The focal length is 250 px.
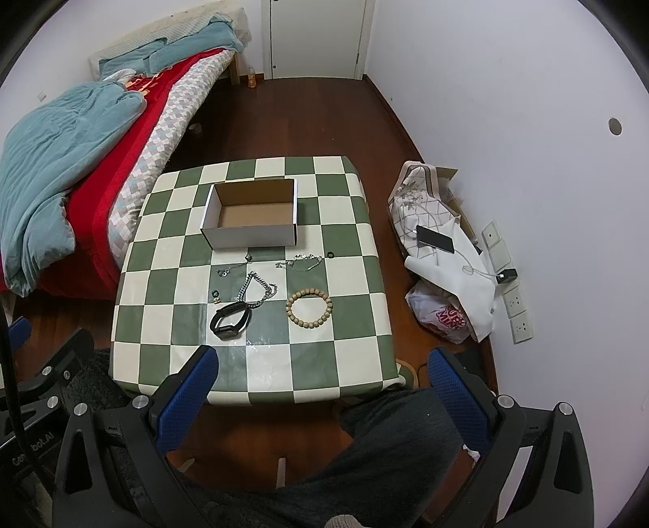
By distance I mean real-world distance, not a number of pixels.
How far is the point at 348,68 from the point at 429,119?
1.376 m

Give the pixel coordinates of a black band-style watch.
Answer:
[228,321]

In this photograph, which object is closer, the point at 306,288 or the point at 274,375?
the point at 274,375

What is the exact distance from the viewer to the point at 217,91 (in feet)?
5.516

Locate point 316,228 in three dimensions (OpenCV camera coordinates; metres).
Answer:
(-0.013, -0.099, 0.522)

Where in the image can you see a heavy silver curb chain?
[257,291]

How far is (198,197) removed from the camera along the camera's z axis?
1.787 feet

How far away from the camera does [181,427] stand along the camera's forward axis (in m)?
0.066

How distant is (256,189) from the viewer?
50.1cm

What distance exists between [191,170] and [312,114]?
1278 millimetres

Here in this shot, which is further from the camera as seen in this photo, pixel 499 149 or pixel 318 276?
pixel 499 149

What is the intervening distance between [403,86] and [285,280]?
5.201 ft

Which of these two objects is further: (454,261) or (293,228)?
(454,261)

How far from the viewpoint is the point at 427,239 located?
0.821 metres

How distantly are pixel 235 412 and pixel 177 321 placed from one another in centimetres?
49.5

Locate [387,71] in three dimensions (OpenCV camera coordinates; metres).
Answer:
(0.493, -1.556, 1.392)

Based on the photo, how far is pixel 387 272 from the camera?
1003 millimetres

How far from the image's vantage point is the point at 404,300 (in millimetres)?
954

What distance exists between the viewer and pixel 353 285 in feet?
1.551
